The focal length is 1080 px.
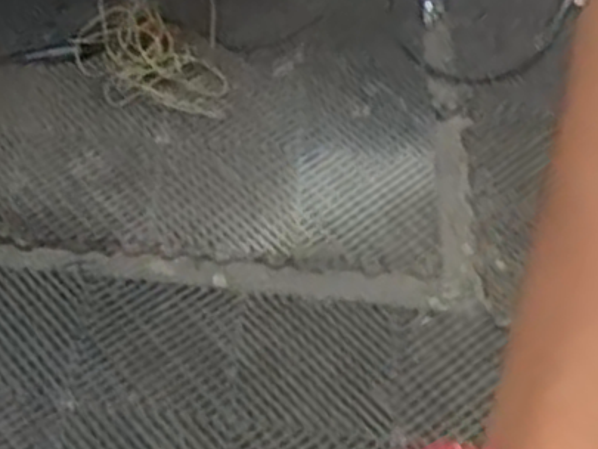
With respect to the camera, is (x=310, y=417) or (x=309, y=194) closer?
(x=310, y=417)

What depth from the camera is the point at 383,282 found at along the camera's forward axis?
1.491 metres

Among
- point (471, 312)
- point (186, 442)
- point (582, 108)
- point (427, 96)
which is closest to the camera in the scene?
point (582, 108)

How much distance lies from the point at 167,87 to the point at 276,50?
0.198m

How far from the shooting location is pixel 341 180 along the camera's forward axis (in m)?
1.597

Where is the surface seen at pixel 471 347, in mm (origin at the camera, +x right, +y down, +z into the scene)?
(222, 159, 1418)

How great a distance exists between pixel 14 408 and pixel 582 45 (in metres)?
1.076

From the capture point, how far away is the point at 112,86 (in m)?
1.651

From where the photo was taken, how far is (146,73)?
1.664 m

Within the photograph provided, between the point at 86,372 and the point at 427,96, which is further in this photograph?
the point at 427,96

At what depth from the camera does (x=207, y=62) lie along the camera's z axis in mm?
1690

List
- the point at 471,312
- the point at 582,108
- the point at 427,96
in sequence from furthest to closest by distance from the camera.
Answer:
the point at 427,96 > the point at 471,312 > the point at 582,108

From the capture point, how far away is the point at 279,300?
144.2 cm

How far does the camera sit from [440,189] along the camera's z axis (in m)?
1.610

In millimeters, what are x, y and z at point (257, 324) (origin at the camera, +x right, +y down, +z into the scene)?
(-54, 131, 1419)

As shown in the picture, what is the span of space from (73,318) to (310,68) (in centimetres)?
59.9

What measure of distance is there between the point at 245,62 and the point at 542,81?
45.4 centimetres

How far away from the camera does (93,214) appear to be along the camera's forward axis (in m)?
1.503

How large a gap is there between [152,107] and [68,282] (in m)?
0.339

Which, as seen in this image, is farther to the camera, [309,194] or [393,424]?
[309,194]

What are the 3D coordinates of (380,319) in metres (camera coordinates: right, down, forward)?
(0.107, 0.126, 1.445)

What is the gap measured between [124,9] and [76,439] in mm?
719

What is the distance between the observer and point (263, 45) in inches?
68.23
